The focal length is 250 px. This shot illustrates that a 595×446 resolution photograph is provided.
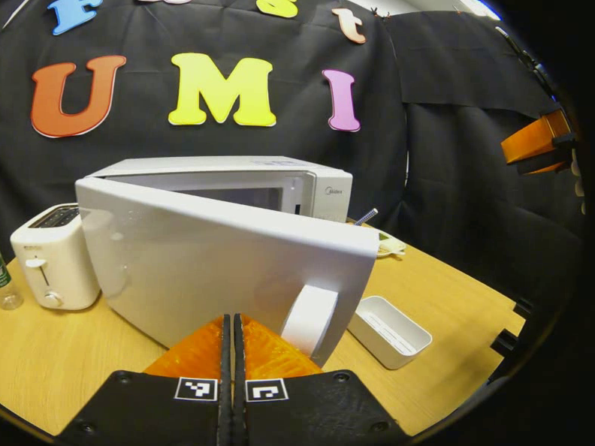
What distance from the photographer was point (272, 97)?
68.8 cm

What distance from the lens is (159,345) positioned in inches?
9.66

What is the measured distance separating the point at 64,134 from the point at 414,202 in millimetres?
1356

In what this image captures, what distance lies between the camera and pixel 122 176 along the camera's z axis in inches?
9.10

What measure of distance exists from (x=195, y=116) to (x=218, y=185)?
0.44m

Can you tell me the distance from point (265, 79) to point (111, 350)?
876 mm

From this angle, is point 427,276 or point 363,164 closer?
point 427,276

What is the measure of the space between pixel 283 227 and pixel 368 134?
94.0 centimetres

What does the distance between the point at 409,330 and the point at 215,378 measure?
0.34m

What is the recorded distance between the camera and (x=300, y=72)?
70.9 cm

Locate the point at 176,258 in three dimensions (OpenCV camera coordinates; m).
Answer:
(-0.085, 0.031, 0.155)

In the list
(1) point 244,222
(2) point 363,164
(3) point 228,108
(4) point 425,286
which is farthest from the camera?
(2) point 363,164

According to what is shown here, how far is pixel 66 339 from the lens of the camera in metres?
0.18

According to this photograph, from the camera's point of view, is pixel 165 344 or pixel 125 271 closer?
pixel 125 271

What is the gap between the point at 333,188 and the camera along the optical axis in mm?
358

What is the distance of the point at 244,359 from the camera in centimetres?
8.9

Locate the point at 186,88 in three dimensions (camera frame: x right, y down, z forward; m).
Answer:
(-0.296, -0.446, 0.536)

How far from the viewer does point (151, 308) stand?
200mm

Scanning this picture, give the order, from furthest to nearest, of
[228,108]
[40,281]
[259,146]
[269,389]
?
1. [259,146]
2. [228,108]
3. [40,281]
4. [269,389]

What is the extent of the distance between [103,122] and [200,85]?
31.1cm

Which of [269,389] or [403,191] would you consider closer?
[269,389]

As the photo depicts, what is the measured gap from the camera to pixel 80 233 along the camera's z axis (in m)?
0.25

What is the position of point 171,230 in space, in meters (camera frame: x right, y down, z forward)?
(-0.085, 0.007, 0.147)
